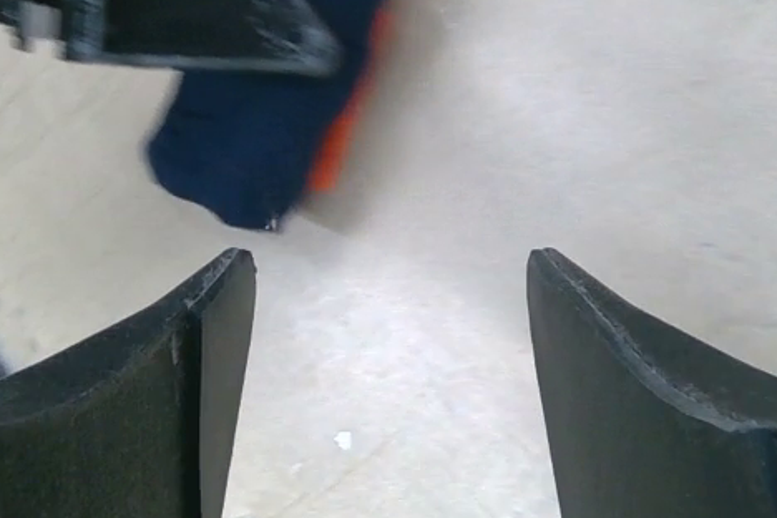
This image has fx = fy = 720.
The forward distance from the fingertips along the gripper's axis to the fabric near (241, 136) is 8.7 centimetres.
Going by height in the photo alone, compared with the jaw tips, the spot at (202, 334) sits lower.
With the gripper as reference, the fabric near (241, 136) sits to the left.
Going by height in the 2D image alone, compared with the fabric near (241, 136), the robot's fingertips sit lower.
